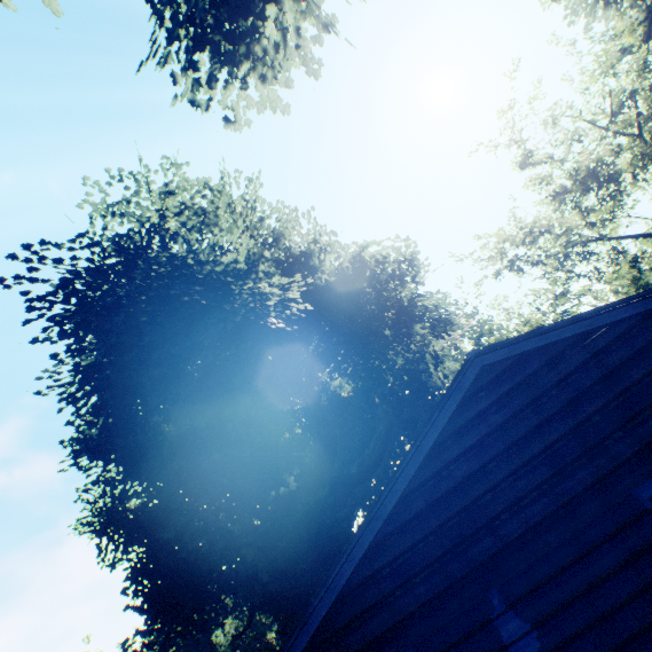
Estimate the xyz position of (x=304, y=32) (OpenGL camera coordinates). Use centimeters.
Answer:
(-53, 702, -851)

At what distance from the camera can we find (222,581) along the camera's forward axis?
17.9 meters

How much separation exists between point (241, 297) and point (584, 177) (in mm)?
22471

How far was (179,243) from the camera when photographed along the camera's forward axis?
15.7 metres

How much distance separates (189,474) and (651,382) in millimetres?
18751

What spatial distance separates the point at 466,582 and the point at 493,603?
32cm

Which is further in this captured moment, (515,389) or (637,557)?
(515,389)

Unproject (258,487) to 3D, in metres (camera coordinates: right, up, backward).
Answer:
(-3.56, -8.40, -19.43)

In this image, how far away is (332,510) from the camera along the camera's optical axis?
19.3 metres

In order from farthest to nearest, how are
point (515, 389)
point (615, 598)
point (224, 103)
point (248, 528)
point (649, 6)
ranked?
point (649, 6)
point (248, 528)
point (224, 103)
point (515, 389)
point (615, 598)

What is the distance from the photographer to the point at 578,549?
14.4 feet

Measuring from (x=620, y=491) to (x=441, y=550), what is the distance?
226cm

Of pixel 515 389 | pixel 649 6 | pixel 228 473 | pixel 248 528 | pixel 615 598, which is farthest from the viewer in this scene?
pixel 649 6

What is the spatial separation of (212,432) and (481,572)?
16.8 meters

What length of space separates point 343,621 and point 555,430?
3.83 m

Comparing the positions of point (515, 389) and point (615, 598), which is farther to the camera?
point (515, 389)

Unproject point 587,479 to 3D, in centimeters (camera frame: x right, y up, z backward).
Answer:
(320, -188, -460)

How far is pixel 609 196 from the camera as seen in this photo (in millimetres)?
23237

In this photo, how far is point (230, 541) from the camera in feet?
63.4

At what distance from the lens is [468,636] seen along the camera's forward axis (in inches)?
177

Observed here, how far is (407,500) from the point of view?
535 centimetres

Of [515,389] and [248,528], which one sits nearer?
[515,389]

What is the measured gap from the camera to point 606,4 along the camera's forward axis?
22839mm
